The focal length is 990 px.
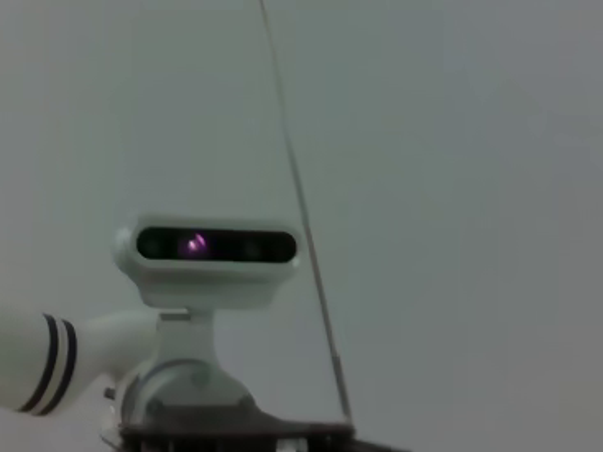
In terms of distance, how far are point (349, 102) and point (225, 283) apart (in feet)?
0.997

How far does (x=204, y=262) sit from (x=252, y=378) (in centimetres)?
29.7

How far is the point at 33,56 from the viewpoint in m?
0.782

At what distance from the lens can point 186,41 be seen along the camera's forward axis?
0.787 m

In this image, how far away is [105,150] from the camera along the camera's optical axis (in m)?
0.787

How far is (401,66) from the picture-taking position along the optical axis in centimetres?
79.8

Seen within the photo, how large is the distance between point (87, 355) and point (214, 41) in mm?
329

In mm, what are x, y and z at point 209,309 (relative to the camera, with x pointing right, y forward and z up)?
(-51, 546, -46)

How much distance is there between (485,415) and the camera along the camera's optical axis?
81.1cm

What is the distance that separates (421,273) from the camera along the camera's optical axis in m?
0.806

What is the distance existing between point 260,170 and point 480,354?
22.9cm

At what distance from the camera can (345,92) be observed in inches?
31.35

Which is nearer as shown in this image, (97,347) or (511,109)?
(97,347)

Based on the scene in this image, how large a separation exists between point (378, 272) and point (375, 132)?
0.368 feet

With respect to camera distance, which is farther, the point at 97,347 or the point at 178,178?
the point at 178,178

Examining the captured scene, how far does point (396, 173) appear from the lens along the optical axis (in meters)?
0.801

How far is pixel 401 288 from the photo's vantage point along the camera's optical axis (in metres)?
0.805

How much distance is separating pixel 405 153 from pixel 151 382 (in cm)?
34.7

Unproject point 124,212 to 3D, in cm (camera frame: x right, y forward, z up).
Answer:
(-14.2, 78.9, 1.0)

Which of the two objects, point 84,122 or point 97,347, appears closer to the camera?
point 97,347

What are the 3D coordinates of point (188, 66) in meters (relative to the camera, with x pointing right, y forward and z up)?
(-0.091, 0.788, 0.128)
